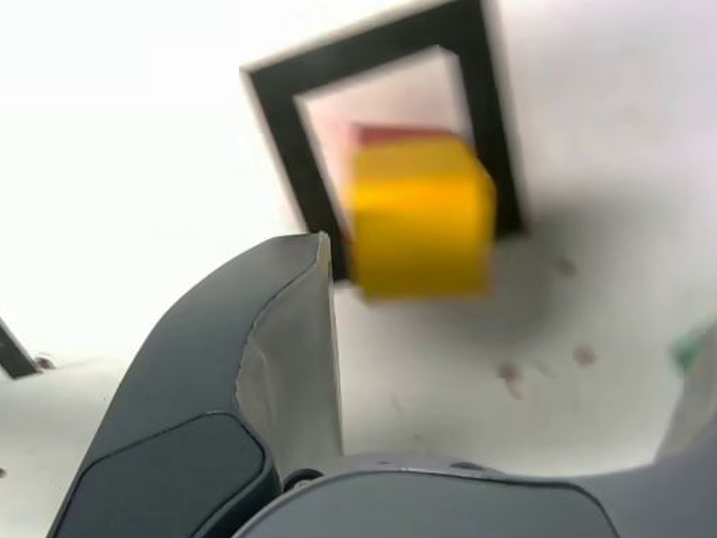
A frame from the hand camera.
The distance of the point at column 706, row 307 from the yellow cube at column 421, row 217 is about 19.2 cm.
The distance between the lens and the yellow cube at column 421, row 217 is 15.9 cm.
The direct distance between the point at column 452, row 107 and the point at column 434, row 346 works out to 12.0 cm.
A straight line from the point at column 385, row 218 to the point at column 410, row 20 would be 9.4 cm long.
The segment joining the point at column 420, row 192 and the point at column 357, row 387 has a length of 16.2 cm.
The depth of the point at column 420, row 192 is 15.7 cm.
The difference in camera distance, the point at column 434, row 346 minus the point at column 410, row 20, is 7.2 cm.
